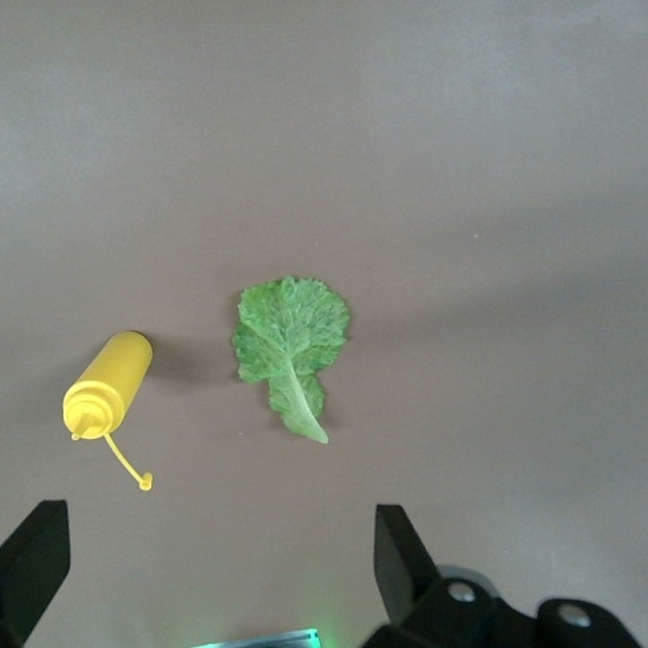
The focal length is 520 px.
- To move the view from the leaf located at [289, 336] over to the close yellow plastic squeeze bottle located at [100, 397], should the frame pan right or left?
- Left.
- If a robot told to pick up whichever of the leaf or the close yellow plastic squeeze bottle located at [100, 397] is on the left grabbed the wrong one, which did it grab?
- The leaf.
